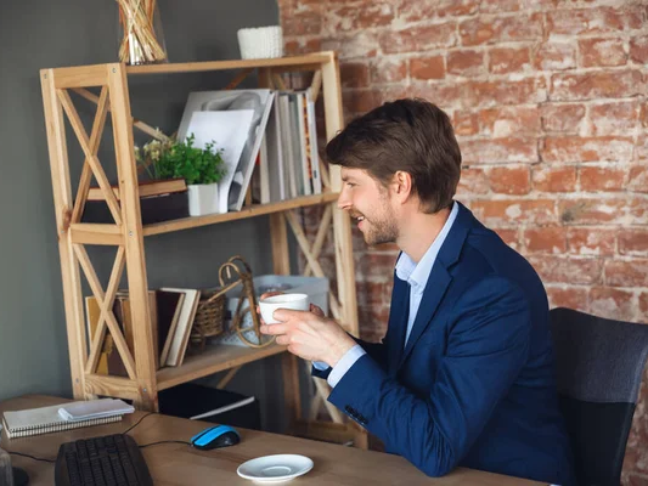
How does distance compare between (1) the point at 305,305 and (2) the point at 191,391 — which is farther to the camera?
(2) the point at 191,391

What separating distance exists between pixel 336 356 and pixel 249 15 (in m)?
1.79

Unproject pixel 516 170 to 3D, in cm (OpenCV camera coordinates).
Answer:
(60, -22, 287)

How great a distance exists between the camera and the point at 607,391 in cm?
184

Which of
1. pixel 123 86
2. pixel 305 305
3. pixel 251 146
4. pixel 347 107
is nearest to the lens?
pixel 305 305

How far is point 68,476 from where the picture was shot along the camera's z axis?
1762mm

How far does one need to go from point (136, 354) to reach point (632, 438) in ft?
4.94

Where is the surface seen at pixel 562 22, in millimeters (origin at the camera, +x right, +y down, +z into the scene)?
(703, -651, 2729)

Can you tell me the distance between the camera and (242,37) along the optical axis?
287cm

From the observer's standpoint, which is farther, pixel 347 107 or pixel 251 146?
pixel 347 107

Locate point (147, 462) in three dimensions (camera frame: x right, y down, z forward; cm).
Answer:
(-35, 44, 186)

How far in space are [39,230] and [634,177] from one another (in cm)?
167

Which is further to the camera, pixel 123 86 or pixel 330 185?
pixel 330 185

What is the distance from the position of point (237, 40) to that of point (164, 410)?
4.33 ft

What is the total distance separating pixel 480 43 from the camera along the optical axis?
9.49 ft

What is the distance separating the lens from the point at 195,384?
9.16ft

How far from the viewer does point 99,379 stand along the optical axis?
2.44 meters

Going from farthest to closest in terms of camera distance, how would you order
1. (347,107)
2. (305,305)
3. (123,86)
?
(347,107), (123,86), (305,305)

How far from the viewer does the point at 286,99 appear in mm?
2856

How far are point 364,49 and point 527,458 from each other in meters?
1.76

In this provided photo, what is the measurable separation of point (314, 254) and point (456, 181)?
1.33m

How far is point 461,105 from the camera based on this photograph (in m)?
2.96

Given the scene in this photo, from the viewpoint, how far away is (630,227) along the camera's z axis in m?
2.69
